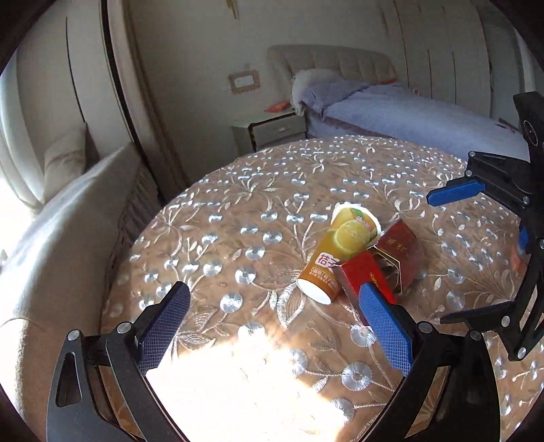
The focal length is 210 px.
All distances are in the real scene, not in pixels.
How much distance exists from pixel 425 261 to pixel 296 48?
204.1cm

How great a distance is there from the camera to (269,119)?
136.5cm

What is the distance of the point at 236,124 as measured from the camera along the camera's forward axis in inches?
59.59

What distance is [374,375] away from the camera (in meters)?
0.12

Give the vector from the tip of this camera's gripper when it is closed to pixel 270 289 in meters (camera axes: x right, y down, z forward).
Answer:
(-0.002, 0.027, 0.071)

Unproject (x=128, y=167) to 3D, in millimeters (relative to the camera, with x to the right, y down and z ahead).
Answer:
(-616, -260, 715)

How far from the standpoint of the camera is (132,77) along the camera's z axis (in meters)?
0.71

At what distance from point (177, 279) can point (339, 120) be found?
136.5 cm

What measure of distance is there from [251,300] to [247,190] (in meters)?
0.22

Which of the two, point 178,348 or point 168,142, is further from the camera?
point 168,142

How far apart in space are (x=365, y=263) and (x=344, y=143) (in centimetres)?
42.3

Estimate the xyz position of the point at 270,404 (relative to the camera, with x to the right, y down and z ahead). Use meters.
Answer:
(-0.002, 0.133, 0.116)

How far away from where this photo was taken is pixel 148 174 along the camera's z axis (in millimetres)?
1014

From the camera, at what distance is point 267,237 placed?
26.1cm

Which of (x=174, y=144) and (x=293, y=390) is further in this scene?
(x=174, y=144)

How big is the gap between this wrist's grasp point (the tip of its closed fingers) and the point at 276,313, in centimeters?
6.6

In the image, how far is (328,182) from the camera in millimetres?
336

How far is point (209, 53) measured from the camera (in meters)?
1.16

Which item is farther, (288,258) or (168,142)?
(168,142)

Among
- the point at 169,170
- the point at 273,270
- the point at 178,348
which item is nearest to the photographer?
the point at 178,348

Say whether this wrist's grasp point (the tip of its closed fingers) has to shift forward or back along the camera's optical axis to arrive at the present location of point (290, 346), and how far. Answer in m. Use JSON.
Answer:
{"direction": "forward", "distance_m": 0.022}

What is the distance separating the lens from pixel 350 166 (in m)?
0.37

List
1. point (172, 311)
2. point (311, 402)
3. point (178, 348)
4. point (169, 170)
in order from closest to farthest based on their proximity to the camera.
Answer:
point (172, 311)
point (311, 402)
point (178, 348)
point (169, 170)

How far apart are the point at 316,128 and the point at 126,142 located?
1298 millimetres

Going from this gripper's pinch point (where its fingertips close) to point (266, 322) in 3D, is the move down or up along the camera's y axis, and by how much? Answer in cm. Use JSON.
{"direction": "down", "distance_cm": 5.0}

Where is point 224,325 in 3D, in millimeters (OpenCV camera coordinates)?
(-45, 91, 178)

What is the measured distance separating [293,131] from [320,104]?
296 millimetres
